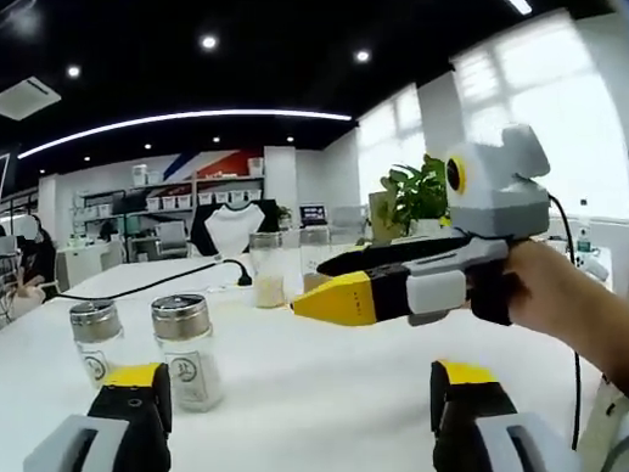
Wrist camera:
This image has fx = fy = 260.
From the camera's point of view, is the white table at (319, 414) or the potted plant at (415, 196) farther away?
potted plant

